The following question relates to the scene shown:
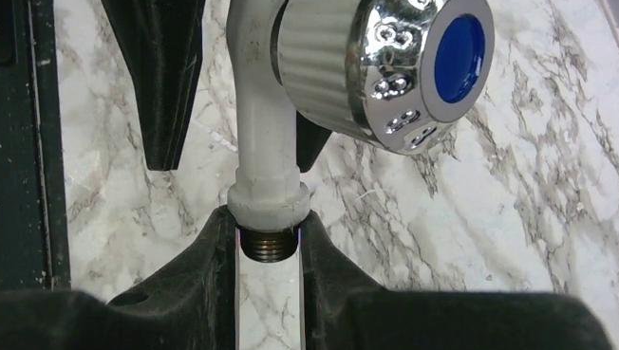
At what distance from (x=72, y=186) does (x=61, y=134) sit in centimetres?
5.6

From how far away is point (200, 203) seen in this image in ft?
1.35

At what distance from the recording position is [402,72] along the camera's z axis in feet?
0.27

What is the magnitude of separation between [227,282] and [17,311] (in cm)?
5.1

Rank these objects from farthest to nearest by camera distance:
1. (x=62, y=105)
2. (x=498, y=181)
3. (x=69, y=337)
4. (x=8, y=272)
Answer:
(x=498, y=181) → (x=62, y=105) → (x=8, y=272) → (x=69, y=337)

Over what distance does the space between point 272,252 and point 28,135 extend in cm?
40.3

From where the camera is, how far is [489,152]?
0.49 m

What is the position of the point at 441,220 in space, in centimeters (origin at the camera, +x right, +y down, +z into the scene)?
(14.4, 4.9, 45.8)

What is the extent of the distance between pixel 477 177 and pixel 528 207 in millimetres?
69

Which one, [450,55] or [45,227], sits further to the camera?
[45,227]

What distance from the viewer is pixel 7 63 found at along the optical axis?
1.317 ft

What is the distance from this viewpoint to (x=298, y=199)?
0.419 ft

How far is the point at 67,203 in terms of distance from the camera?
15.16 inches

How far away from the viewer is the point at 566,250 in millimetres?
481

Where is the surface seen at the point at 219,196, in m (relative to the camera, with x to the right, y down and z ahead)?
(-0.092, 0.022, 0.416)

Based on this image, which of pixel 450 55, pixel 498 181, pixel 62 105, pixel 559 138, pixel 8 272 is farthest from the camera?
pixel 559 138

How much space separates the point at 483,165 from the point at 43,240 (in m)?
0.47

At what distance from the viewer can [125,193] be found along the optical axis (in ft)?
1.31

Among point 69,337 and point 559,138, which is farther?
point 559,138

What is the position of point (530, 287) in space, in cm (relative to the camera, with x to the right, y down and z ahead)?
(23.9, 12.2, 46.0)

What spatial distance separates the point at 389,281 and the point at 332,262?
0.36 metres

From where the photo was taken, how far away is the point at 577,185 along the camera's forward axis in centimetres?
50.5

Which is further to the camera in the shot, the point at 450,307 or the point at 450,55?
the point at 450,55
